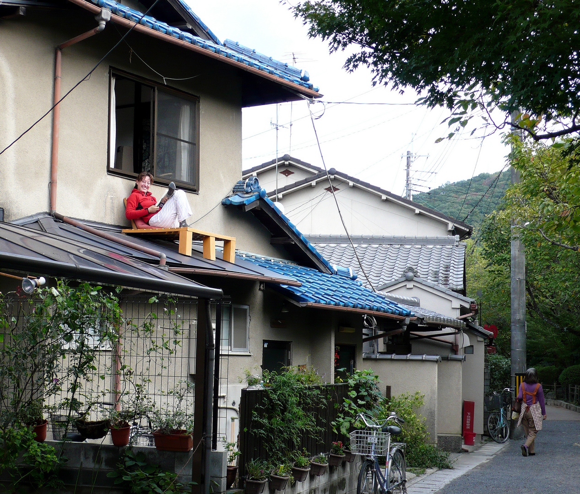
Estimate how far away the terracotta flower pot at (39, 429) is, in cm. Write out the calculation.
Endpoints: (44, 419), (42, 442)
Real size ≈ 24.7 cm
Size in the image = √((44 - 42)² + (442 - 419)²) = 23 px
Focal length ≈ 610 px
Depth = focal length × real size / size in the image = 610 × 24.7 / 23 = 655.1 cm
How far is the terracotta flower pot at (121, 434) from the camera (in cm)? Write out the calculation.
Endpoints: (120, 427), (120, 446)
Real size ≈ 20.4 cm
Size in the image = 446 - 427 = 19 px
Depth = focal length × real size / size in the image = 610 × 20.4 / 19 = 654.9 cm
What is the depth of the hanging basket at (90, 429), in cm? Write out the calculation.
Endpoints: (75, 425), (110, 426)
Real size ≈ 37.6 cm
Size in the image = √((110 - 75)² + (426 - 425)²) = 35 px
Depth = focal length × real size / size in the image = 610 × 37.6 / 35 = 655.3 cm
